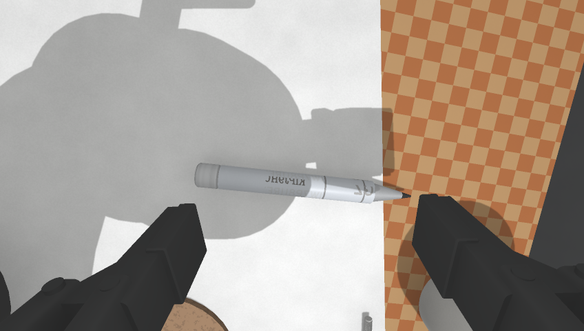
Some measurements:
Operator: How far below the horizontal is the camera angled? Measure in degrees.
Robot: approx. 81°
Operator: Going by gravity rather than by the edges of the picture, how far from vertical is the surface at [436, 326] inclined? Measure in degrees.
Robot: approx. 6°
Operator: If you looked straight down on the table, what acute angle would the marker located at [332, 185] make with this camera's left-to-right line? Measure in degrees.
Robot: approx. 7°
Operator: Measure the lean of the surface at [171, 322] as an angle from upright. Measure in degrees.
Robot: approx. 90°
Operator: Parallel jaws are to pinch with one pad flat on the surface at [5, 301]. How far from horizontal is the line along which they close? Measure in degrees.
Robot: approx. 0°
